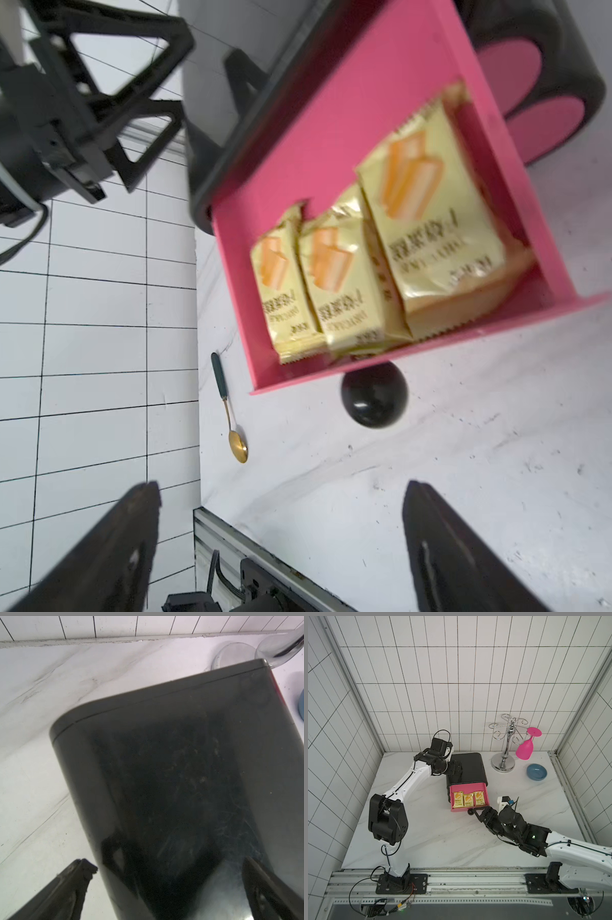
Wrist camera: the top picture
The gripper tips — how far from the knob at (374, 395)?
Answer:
approximately 2.8 in
